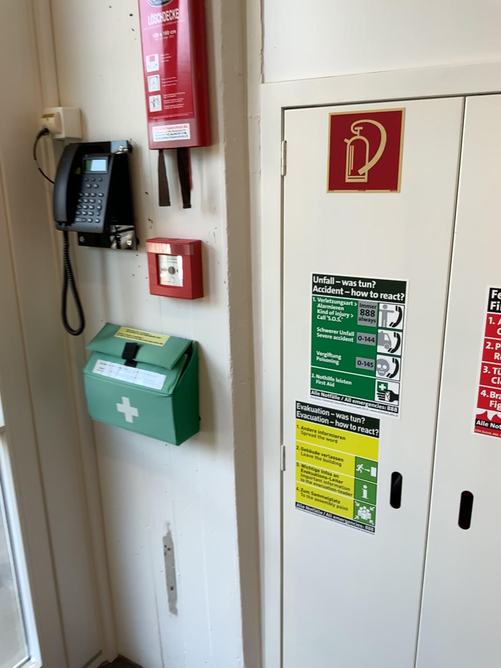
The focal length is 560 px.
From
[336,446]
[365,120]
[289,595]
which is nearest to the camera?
[365,120]

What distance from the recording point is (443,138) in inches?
38.5

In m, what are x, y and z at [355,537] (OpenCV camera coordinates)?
(0.24, 0.49, 1.29)

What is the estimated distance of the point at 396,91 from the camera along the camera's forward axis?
1001 millimetres

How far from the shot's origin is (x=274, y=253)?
1213 mm

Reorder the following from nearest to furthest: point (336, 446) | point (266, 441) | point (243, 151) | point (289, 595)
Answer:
point (243, 151), point (336, 446), point (266, 441), point (289, 595)

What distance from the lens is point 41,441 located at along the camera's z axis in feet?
5.00

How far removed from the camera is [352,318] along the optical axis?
1.16m

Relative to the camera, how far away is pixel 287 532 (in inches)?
55.2

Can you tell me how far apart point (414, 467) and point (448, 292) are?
0.38 meters

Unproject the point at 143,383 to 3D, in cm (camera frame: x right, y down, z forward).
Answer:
(-26, 14, 135)

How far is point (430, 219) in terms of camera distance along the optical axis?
1.02 metres

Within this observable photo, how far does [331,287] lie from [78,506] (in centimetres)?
106

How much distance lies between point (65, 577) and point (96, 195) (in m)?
1.12

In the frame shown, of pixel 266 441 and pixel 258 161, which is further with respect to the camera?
pixel 266 441

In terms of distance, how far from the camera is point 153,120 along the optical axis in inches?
48.0

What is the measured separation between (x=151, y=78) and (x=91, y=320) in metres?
0.66

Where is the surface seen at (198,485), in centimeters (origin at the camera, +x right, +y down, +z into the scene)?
(-14, 42, 148)

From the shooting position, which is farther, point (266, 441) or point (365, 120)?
point (266, 441)

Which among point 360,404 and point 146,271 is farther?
point 146,271

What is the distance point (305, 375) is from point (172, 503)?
1.94ft

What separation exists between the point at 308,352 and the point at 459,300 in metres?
0.35

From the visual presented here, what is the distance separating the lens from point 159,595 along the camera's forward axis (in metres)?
1.68
